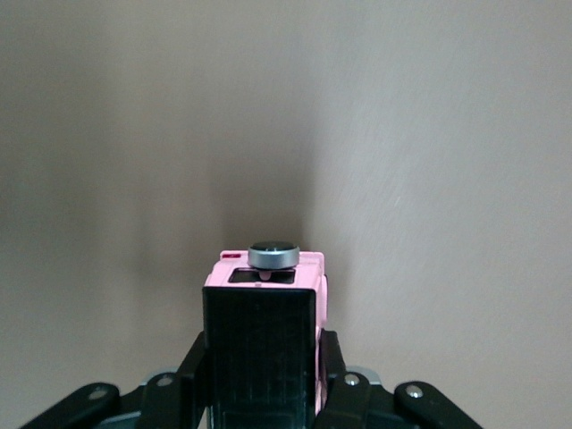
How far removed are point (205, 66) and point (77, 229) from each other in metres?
0.124

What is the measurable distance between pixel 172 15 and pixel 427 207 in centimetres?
18.4

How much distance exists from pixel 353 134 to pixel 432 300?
10.6 cm

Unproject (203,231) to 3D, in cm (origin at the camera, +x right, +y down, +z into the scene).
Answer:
(-5.1, 0.7, 20.6)

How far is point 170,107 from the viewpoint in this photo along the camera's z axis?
0.199 meters

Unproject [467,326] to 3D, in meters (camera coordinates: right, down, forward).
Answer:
(0.103, 0.062, 0.198)

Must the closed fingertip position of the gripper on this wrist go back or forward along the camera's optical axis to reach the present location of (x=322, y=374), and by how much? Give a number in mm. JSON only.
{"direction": "back", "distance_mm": 28}

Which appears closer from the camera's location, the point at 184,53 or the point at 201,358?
the point at 201,358

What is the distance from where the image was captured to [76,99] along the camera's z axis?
7.91 inches

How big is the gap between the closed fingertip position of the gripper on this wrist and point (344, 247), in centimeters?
7.3

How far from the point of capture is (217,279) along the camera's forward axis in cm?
13.3

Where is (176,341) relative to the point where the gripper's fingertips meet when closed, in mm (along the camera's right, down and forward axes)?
(-59, 14, 49)

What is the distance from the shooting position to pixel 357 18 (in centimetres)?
18.8

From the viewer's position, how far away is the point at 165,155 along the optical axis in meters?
0.202

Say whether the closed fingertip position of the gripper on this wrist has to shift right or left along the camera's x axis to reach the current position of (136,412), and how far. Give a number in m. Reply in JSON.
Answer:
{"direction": "left", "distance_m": 0.036}

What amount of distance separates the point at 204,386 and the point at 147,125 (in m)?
0.145

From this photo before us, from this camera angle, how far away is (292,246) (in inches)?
5.77

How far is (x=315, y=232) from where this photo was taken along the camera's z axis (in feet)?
0.662

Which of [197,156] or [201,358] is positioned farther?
[197,156]

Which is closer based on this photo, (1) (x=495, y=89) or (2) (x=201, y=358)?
(2) (x=201, y=358)

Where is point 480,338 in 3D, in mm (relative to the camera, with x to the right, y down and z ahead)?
(111, 69, 199)

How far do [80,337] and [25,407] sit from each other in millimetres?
61

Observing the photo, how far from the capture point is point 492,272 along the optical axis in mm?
193

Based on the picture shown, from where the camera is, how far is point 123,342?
0.215m

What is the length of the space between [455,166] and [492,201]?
31mm
